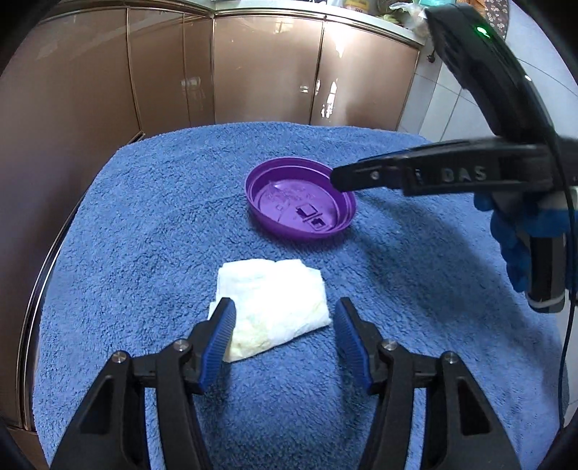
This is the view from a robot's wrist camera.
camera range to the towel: 160 mm
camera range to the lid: 179 mm
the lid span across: 86 mm
